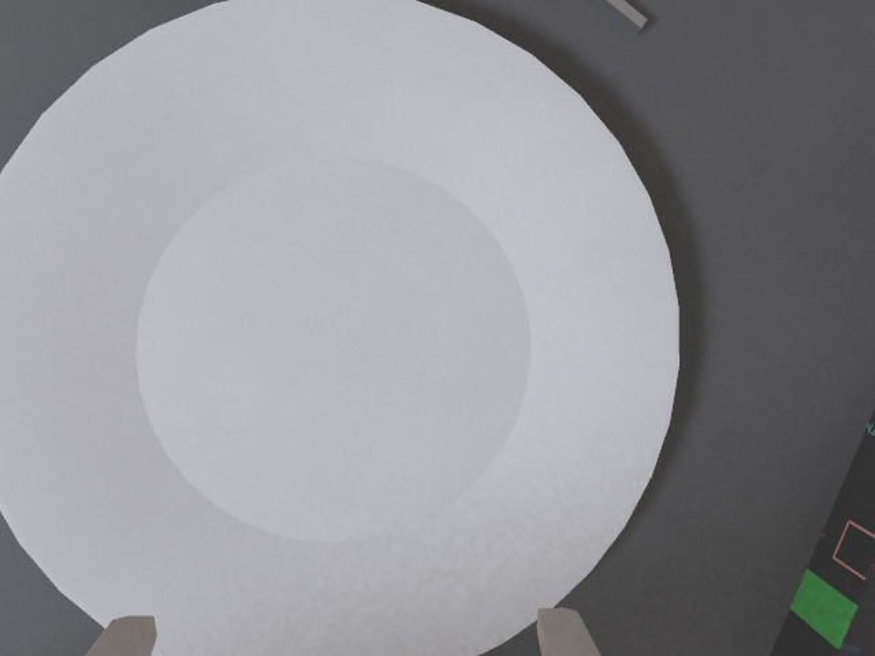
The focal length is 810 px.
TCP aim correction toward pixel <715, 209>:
Right 13.3 cm, then up 0.2 cm.
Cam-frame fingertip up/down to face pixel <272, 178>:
Up.
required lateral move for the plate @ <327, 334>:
Left.
